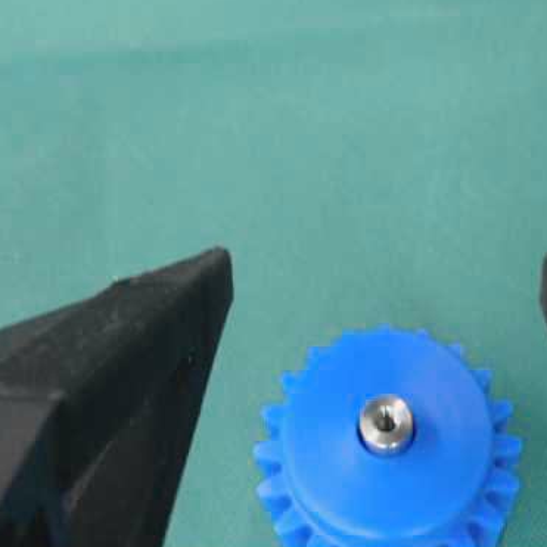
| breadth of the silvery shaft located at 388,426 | 1.3 centimetres |
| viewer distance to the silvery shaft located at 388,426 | 21.8 centimetres |
